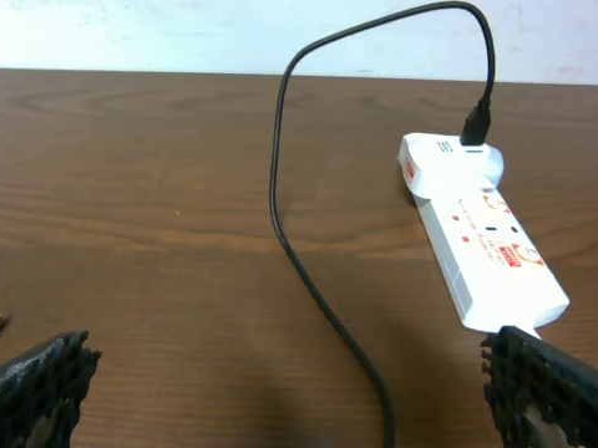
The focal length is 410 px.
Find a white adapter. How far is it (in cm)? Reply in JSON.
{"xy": [506, 293], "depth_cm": 23.5}
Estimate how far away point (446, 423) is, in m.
0.204
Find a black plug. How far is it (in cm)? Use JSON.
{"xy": [479, 118], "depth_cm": 29.7}
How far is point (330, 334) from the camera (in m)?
0.245
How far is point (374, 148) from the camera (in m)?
0.408
